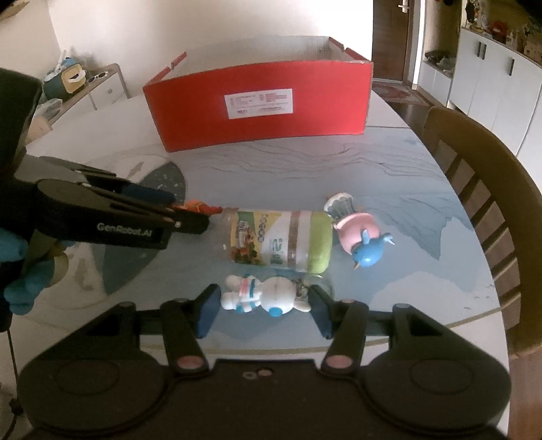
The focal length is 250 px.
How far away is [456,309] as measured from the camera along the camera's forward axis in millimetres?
157

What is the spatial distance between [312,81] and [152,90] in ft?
0.616

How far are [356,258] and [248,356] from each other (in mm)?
104

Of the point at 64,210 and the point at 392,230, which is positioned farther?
the point at 392,230

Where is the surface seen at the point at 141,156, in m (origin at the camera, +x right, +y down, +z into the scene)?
(-0.186, -0.112, 0.334)

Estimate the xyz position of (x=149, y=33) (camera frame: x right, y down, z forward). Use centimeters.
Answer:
(-55.2, -93.9, 82.3)

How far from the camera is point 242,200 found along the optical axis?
0.252m

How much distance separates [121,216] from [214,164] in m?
0.197

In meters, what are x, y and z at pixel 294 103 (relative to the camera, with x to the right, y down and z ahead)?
(0.035, -0.154, 0.274)

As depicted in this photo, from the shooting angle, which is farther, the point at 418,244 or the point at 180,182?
the point at 180,182

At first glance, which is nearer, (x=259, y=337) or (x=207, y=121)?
(x=259, y=337)

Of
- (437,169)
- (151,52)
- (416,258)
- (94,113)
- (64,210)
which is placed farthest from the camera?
(151,52)

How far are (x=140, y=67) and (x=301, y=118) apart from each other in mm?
1177

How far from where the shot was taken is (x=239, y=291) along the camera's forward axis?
0.140 metres

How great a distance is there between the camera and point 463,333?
0.470 ft

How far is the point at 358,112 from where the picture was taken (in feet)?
0.922

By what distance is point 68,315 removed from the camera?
18.5 centimetres

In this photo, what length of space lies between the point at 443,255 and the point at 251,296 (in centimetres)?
17.8

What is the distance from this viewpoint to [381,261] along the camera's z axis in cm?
19.4

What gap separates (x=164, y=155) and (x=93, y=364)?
1.074 ft

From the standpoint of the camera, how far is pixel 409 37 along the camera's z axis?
178.3 centimetres

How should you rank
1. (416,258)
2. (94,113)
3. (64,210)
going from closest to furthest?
(64,210), (416,258), (94,113)

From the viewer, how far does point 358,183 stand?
0.829ft
